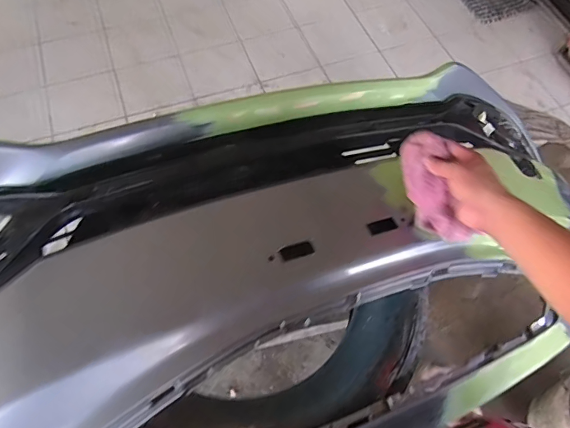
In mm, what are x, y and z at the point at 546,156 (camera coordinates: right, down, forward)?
(1147, -254, 1872)

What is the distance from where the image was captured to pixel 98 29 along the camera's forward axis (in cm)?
240.0

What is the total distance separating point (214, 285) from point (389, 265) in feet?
0.805

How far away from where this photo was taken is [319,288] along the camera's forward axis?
1.937ft

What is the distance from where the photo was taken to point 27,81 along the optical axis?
7.207ft

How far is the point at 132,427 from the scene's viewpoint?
0.511m

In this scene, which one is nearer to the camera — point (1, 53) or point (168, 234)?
point (168, 234)

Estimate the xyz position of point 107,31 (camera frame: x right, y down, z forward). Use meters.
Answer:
(-0.940, -0.965, 2.386)

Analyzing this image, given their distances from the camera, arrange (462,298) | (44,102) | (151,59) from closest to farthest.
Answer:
(462,298) → (44,102) → (151,59)

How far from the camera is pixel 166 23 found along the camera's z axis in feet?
7.786

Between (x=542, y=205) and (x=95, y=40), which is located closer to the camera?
(x=542, y=205)

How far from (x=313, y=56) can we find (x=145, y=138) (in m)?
1.632

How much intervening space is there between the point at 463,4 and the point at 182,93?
163.0 cm

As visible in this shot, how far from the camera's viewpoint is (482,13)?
241.8 centimetres

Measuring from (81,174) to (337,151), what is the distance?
1.409ft

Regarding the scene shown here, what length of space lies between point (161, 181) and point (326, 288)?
0.941 ft

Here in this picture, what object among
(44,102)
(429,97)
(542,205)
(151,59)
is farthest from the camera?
(151,59)

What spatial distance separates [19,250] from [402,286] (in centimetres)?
53.2

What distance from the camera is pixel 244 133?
74.3cm

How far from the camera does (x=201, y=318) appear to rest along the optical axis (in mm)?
571

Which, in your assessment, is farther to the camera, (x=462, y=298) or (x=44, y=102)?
(x=44, y=102)

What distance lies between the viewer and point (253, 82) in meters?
2.112

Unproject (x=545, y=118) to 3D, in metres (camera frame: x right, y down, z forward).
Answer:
(1.212, -0.444, 1.994)
